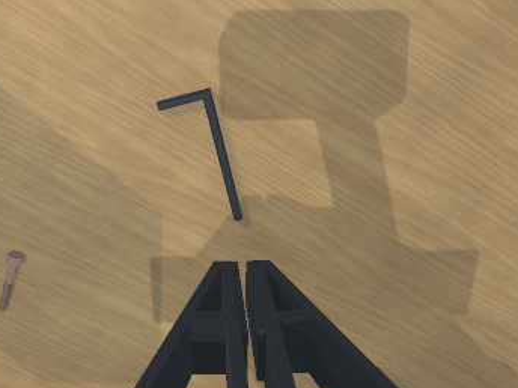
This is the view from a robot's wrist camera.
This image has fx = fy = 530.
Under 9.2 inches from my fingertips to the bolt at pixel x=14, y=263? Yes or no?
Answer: Yes
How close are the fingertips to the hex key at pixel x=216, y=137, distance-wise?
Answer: 4.3 inches
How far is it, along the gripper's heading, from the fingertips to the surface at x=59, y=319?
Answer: 4.3 inches
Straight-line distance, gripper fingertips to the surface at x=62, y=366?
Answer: 7.2 inches
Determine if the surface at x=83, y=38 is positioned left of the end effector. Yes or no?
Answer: Yes
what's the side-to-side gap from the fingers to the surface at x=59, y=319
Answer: 3.1 inches to the left
